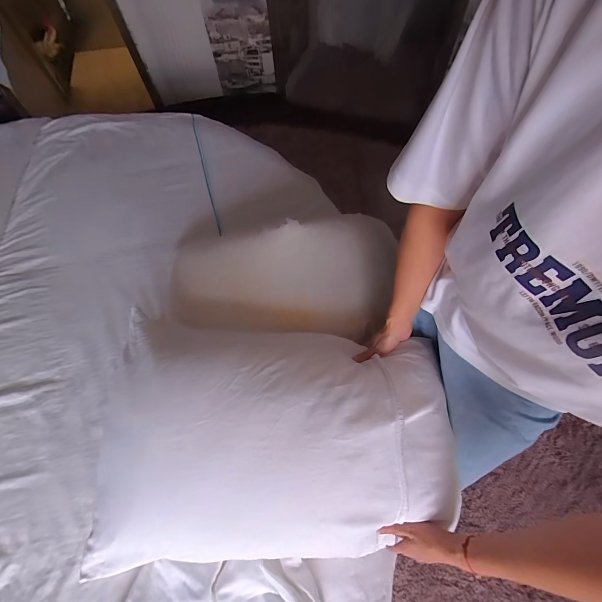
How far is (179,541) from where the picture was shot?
0.471 m

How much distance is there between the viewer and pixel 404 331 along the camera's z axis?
0.557m

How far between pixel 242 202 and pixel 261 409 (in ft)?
2.643

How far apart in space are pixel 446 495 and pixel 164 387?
20.05 inches

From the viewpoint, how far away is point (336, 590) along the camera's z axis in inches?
22.07

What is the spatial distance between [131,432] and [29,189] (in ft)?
3.565

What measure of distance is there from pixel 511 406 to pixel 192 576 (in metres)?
0.626

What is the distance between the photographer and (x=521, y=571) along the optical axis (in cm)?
36.4

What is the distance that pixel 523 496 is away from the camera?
1022mm

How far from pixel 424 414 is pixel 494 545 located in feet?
0.590

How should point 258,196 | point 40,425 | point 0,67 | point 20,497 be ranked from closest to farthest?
point 20,497, point 40,425, point 258,196, point 0,67

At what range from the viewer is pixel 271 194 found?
3.607 ft

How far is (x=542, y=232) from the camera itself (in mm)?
224

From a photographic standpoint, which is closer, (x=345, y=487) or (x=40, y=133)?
(x=345, y=487)

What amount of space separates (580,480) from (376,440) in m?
1.073

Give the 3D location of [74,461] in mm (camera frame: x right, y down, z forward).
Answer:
(-501, 354, 658)

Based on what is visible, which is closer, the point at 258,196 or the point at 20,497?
the point at 20,497

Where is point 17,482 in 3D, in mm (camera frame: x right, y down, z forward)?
(-614, 394, 645)

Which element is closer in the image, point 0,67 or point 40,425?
point 40,425

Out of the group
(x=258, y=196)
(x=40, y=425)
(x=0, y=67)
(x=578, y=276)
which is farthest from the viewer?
(x=0, y=67)

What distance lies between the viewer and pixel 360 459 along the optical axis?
1.526 ft

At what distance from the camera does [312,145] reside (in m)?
1.799

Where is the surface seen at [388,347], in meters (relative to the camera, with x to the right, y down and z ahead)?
(0.167, 0.090, 0.570)
